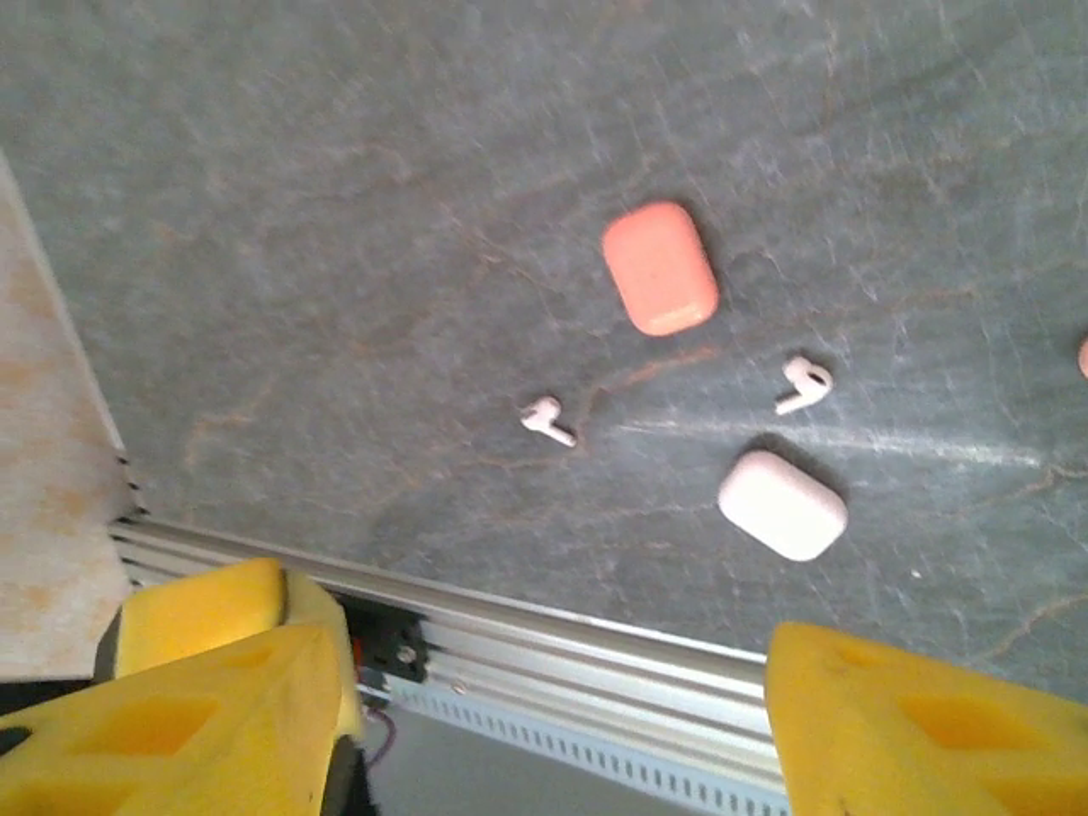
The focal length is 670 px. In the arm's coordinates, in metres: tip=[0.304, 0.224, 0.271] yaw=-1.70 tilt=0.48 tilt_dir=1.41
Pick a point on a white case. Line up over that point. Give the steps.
White case: pixel (782, 502)
Where the gripper would land: (813, 268)
Error right in the picture ≈ 0.006 m, ignoring height (the point only appears left of the landing spot because of the viewpoint)
Error up in the picture ≈ -0.113 m
Picture right, in the arm's axes = (cos(yaw), sin(yaw)) = (cos(-1.70), sin(-1.70)) = (-0.129, -0.992)
Picture up, in the arm's axes = (-sin(yaw), cos(yaw)) = (0.992, -0.129)
Move = error right × picture right + error up × picture up = 0.006 × (-0.129, -0.992) + (-0.113) × (0.992, -0.129) = (-0.113, 0.009) m
New position = tip + move = (0.304, 0.224) + (-0.113, 0.009) = (0.191, 0.233) m
Length of the move = √((-0.113)² + 0.009²) = 0.113 m
Lined up to begin with (within 0.02 m)? 0.113 ≥ 0.02, so no
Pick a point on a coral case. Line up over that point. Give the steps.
Coral case: pixel (660, 267)
Where the gripper would land: (813, 268)
Error right in the picture ≈ -0.064 m
Error up in the picture ≈ -0.002 m
Picture right, in the arm's axes = (cos(yaw), sin(yaw)) = (cos(-1.70), sin(-1.70)) = (-0.129, -0.992)
Picture up, in the arm's axes = (-sin(yaw), cos(yaw)) = (0.992, -0.129)
Move = error right × picture right + error up × picture up = -0.064 × (-0.129, -0.992) + (-0.002) × (0.992, -0.129) = (0.006, 0.064) m
New position = tip + move = (0.304, 0.224) + (0.006, 0.064) = (0.310, 0.288) m
Length of the move = √(0.006² + 0.064²) = 0.064 m
Lined up to begin with (within 0.02 m)? 0.064 ≥ 0.02, so no
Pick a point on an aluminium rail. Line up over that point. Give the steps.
Aluminium rail: pixel (560, 657)
Where the gripper would land: (813, 268)
Error right in the picture ≈ -0.126 m
Error up in the picture ≈ -0.296 m
Picture right, in the arm's axes = (cos(yaw), sin(yaw)) = (cos(-1.70), sin(-1.70)) = (-0.129, -0.992)
Picture up, in the arm's axes = (-sin(yaw), cos(yaw)) = (0.992, -0.129)
Move = error right × picture right + error up × picture up = -0.126 × (-0.129, -0.992) + (-0.296) × (0.992, -0.129) = (-0.277, 0.163) m
New position = tip + move = (0.304, 0.224) + (-0.277, 0.163) = (0.027, 0.387) m
Length of the move = √((-0.277)² + 0.163²) = 0.321 m
Lined up to begin with (within 0.02 m)? 0.321 ≥ 0.02, so no
